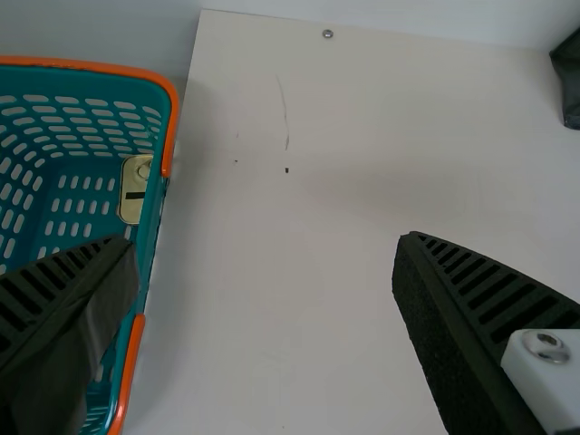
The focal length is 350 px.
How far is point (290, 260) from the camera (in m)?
0.37
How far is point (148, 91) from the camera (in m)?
0.38
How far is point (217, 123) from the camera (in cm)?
41.4
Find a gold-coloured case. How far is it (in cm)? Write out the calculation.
Location: (133, 201)
Edge pixels: (125, 222), (138, 155)
Span in pixels = √((138 - 125)² + (222 - 155)²) = 68 px
Real span ≈ 9.7 cm
Depth = focal length × real span / span in pixels = 350 × 9.7 / 68 = 49.9 cm
